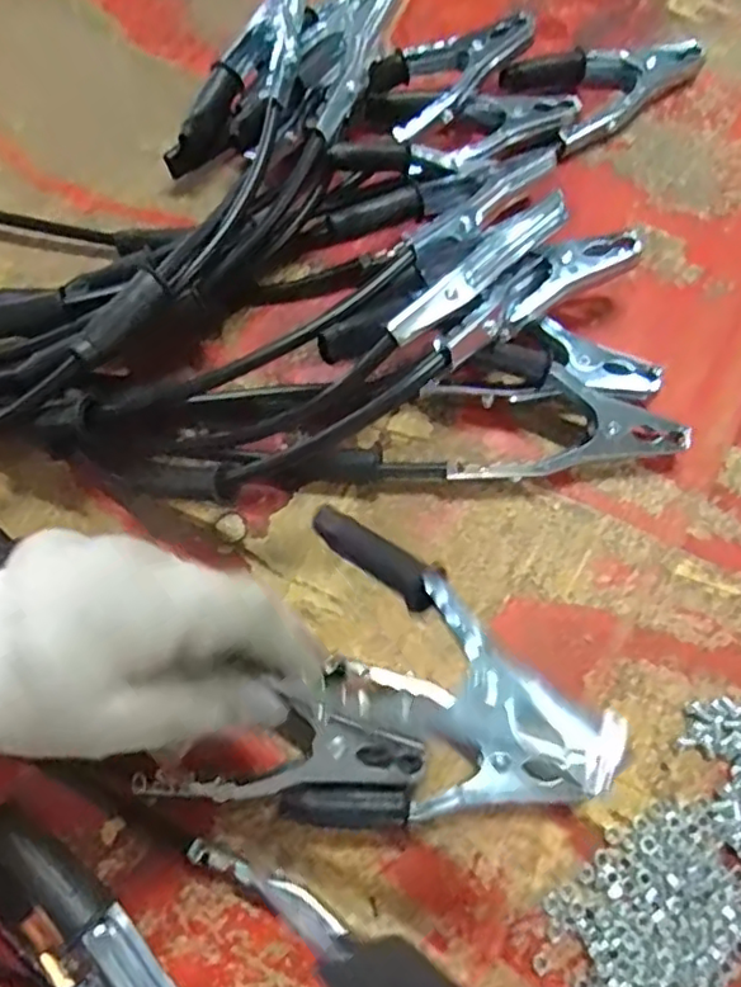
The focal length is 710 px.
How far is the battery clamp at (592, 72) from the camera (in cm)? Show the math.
Edge pixels: (500, 86), (702, 46)
Actual size ~ 15.0 cm
Size in the image = sqrt((702 - 500)**2 + (86 - 46)**2) = 206 px
Depth = focal length * actual size / size in the image = 710 * 15.0 / 206 = 51.7 cm
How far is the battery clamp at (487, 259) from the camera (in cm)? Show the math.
Edge pixels: (393, 338), (562, 196)
Actual size ~ 12.2 cm
Size in the image = sqrt((562 - 393)**2 + (338 - 196)**2) = 221 px
Depth = focal length * actual size / size in the image = 710 * 12.2 / 221 = 39.2 cm
